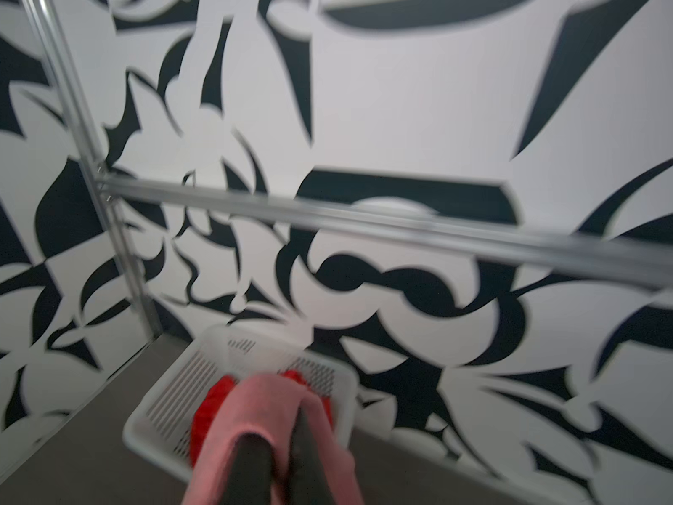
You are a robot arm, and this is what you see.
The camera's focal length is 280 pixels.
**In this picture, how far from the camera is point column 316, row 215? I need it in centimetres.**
40.6 centimetres

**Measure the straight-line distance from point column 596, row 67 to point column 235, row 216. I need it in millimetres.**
459 millimetres

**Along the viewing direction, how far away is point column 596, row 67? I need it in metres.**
0.277 metres

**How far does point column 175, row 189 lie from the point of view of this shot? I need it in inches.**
18.8 inches

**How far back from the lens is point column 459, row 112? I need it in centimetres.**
31.8 centimetres

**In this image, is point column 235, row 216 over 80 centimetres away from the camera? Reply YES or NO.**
NO

